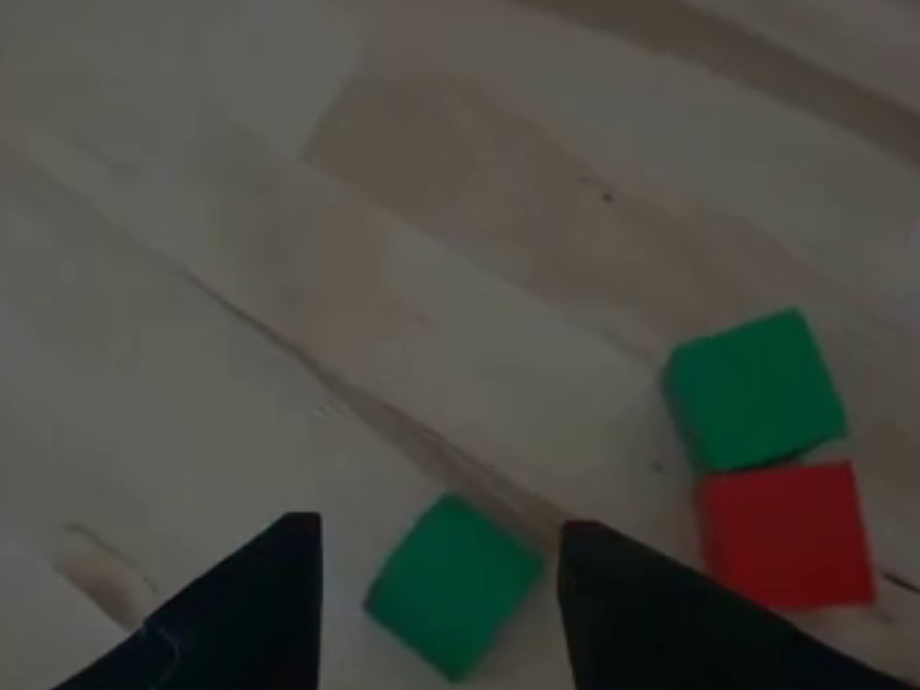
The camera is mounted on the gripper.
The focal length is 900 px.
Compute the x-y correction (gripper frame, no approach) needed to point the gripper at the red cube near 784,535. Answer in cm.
8 cm right / 4 cm down
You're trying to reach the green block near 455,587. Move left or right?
right
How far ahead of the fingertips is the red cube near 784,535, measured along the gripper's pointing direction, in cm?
7 cm
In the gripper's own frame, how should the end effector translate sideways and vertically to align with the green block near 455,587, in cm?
1 cm right / 6 cm down
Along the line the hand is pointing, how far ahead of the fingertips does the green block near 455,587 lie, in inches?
4 in
